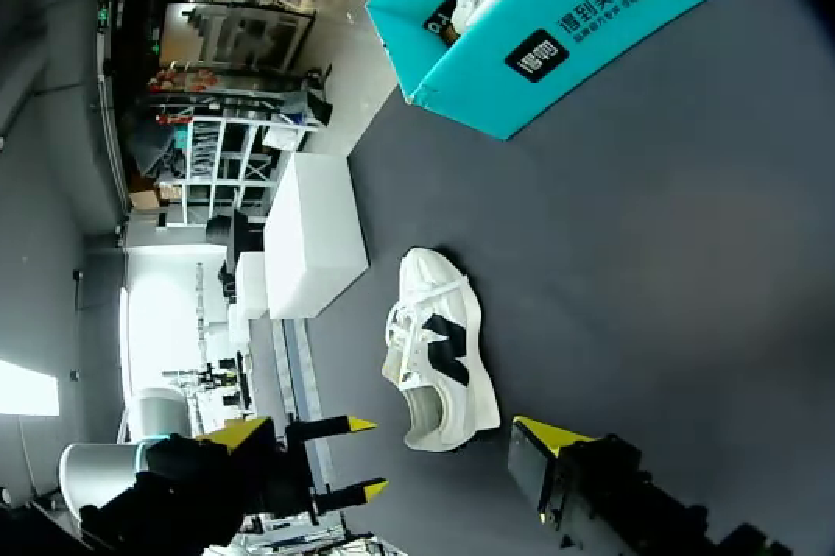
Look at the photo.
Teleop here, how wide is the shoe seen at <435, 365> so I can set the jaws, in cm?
12cm
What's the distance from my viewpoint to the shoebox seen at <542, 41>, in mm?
210mm
